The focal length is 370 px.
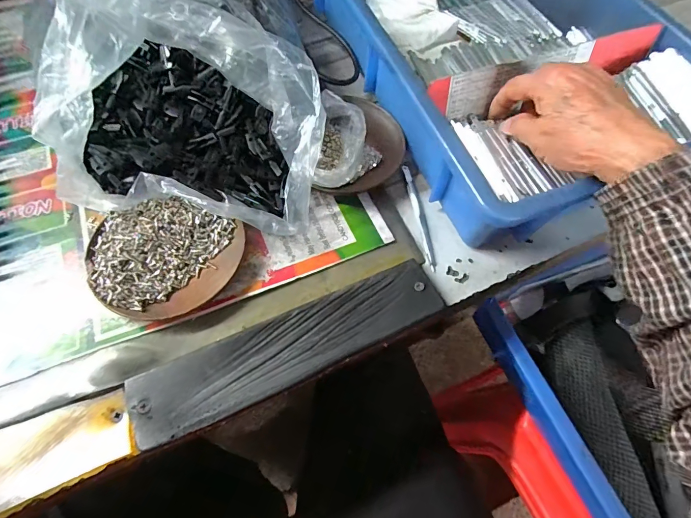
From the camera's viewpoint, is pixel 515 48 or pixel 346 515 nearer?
pixel 346 515

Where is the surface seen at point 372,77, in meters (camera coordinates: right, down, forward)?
(0.027, -0.182, 0.375)

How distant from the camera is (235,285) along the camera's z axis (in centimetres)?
29.0

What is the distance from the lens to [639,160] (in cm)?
22.1

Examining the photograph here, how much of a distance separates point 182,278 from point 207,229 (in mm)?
42

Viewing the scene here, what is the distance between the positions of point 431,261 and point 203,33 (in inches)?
9.19

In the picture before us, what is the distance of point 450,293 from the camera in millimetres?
303

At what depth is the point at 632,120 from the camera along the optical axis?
0.229 meters

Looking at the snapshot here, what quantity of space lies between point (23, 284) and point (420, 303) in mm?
304

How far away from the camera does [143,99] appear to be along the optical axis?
0.350 m

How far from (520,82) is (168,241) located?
299 millimetres

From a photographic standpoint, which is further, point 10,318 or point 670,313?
point 10,318

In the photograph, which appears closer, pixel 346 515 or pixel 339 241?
pixel 339 241

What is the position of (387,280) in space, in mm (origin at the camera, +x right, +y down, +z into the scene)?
(33, 17, 292)

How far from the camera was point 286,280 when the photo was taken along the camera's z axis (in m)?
0.296

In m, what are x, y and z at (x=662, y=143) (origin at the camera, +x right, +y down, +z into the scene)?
(0.184, -0.067, 0.217)

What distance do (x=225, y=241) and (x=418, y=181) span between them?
0.596ft

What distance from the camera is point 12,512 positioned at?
22.3 centimetres

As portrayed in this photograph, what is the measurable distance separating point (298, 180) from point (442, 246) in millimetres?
133

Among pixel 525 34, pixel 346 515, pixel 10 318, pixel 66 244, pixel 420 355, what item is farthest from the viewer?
pixel 420 355

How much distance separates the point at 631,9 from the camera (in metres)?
0.379

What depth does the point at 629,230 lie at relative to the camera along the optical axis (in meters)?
0.227

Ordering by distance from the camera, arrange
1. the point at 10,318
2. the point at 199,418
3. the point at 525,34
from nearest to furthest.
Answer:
the point at 199,418
the point at 10,318
the point at 525,34
